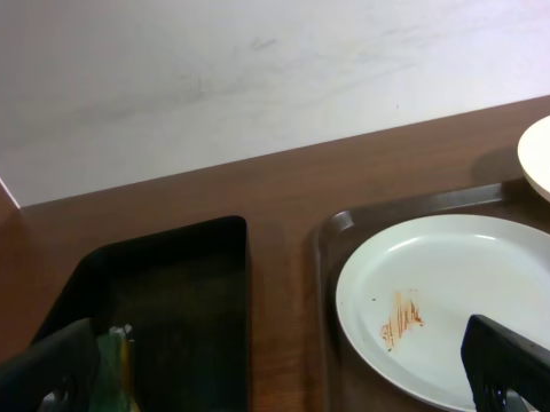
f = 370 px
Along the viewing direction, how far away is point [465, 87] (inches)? 22.0
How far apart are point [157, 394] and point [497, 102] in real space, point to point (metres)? 0.605
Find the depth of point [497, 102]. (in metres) 0.569
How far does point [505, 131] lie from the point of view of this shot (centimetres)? 49.9
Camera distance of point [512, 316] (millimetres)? 265
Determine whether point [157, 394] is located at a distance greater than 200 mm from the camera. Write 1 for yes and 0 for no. 1
